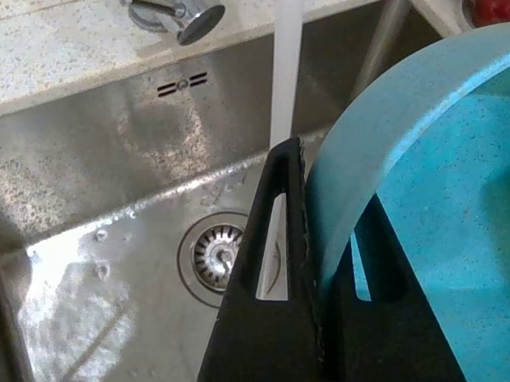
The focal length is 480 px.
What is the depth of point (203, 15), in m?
0.359
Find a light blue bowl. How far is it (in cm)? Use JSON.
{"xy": [462, 137], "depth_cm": 15.0}
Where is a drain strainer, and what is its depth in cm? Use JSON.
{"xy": [209, 246], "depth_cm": 56.1}
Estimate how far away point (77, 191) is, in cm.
49.0
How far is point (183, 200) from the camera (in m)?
0.581
